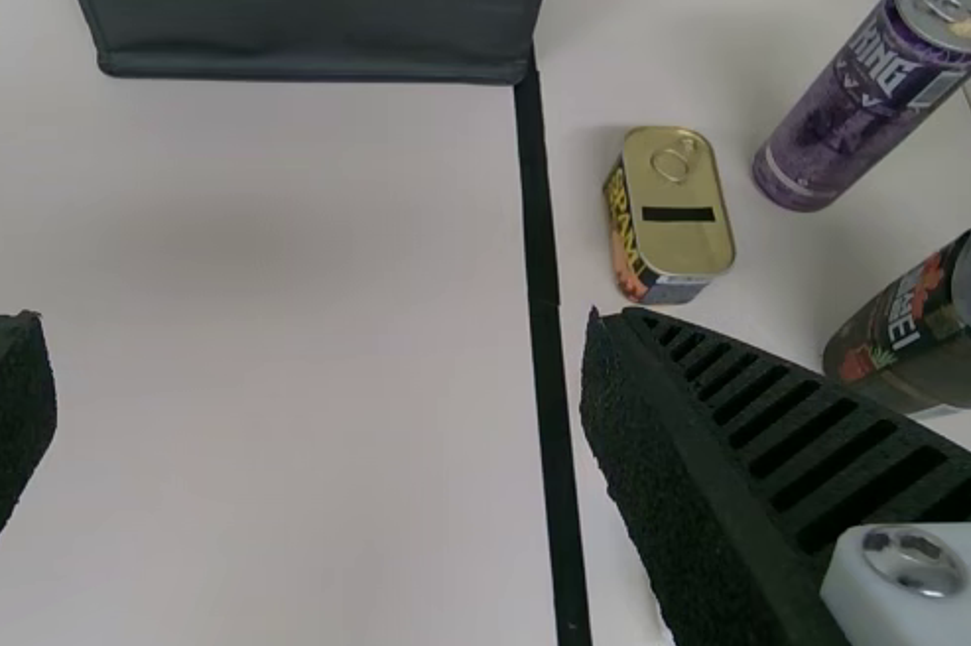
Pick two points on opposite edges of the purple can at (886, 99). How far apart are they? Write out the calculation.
Actual size ≈ 5.8 cm
Opposite edges: (842, 51), (914, 129)
Apparent size = √((914 − 842)² + (129 − 51)²) = 106 px
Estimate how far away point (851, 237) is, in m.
0.497
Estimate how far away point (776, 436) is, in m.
0.081
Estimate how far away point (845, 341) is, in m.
0.434
